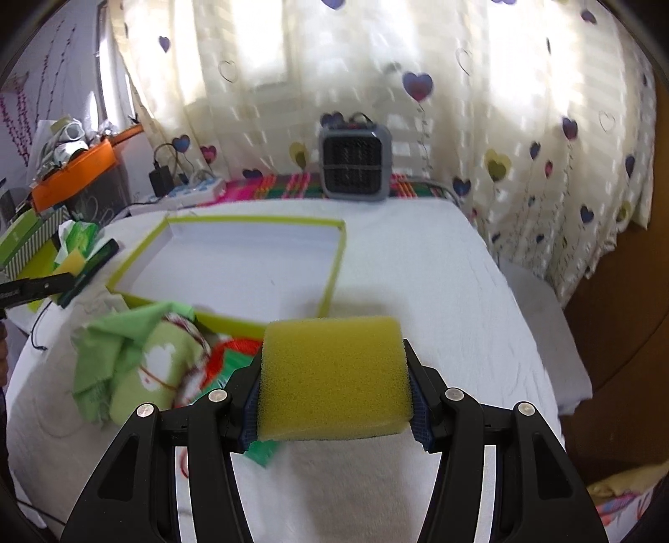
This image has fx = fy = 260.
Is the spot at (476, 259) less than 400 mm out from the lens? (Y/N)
Y.
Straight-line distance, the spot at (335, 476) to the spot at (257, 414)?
Around 102 mm.
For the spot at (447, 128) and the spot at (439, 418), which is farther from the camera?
The spot at (447, 128).
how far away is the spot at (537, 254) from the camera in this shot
Around 620 mm.
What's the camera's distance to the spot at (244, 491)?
Around 122 mm.
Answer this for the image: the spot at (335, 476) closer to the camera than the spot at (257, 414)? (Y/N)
N.
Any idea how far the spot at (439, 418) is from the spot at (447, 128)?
Around 509 mm.
